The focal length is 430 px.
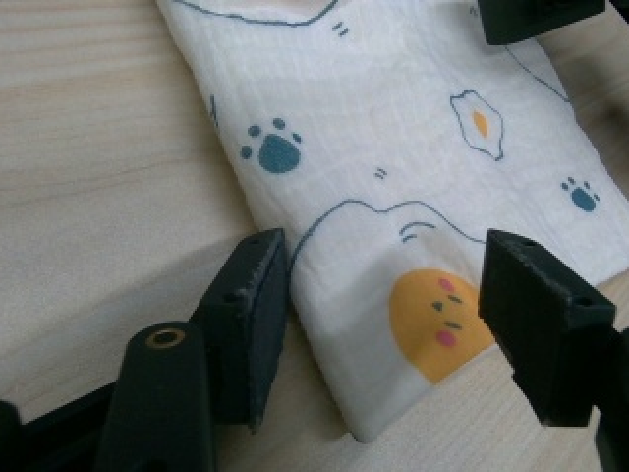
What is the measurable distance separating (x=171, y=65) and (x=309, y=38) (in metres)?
0.04

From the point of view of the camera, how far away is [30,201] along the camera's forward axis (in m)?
0.10

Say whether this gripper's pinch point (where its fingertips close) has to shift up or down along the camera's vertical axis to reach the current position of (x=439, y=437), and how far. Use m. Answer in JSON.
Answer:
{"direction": "down", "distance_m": 0.047}

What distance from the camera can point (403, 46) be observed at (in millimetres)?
144

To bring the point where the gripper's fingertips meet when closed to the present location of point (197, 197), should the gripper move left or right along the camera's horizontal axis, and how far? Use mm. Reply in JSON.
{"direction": "left", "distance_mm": 49}

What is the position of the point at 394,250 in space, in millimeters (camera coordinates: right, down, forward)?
(22, 4, 117)

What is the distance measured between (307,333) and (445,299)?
41 millimetres

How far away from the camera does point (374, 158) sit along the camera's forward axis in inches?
4.85

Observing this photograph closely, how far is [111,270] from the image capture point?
10.1 cm

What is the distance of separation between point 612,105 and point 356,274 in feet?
0.71

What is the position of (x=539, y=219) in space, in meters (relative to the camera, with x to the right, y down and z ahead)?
(0.077, -0.006, 0.140)

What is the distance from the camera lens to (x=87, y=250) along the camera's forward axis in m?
0.10

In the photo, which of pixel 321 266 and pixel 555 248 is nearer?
pixel 321 266

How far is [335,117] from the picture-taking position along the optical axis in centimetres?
12.2

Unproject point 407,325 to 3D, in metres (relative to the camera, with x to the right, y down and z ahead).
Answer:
(0.024, 0.023, 0.110)

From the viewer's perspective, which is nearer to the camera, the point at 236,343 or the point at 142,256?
the point at 236,343

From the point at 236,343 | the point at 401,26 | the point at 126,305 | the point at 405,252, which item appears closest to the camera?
the point at 236,343

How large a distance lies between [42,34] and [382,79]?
0.10m

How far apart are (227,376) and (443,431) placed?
73 millimetres

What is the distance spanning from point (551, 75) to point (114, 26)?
162 millimetres

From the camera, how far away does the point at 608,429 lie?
0.207 feet

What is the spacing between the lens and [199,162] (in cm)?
12.0

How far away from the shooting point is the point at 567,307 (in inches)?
2.56

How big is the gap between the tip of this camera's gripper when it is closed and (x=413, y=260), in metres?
0.01

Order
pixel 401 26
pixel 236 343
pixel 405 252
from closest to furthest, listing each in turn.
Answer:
pixel 236 343 < pixel 405 252 < pixel 401 26

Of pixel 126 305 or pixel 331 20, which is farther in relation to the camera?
pixel 331 20

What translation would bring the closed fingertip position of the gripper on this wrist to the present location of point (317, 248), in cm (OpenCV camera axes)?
(-1.8, -0.4, -0.8)
